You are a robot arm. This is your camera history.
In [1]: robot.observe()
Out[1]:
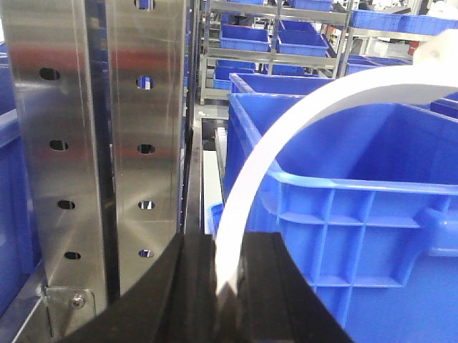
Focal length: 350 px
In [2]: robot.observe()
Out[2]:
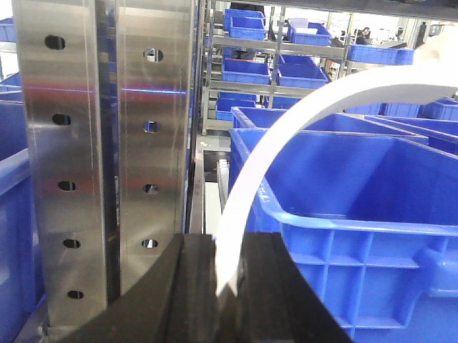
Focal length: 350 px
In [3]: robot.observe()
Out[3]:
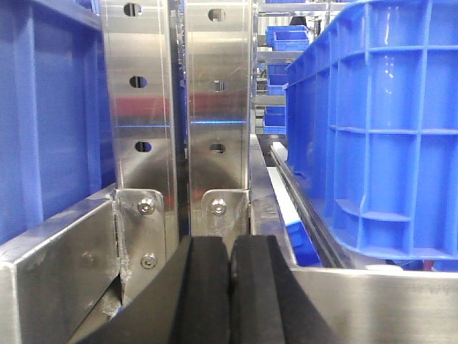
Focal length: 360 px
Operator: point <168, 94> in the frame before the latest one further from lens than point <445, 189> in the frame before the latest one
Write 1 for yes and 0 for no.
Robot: 0
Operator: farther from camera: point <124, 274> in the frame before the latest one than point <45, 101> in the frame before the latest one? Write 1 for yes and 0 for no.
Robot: 1
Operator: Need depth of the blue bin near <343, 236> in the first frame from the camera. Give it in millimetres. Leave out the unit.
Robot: 252
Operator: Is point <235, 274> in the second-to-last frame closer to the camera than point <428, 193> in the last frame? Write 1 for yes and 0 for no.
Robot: 1
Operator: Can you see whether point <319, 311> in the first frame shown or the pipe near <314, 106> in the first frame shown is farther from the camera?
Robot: pipe near <314, 106> in the first frame shown
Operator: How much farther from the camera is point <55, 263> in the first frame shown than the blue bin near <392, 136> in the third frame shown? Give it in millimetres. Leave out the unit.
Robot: 56
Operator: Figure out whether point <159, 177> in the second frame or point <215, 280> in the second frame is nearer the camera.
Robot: point <215, 280> in the second frame
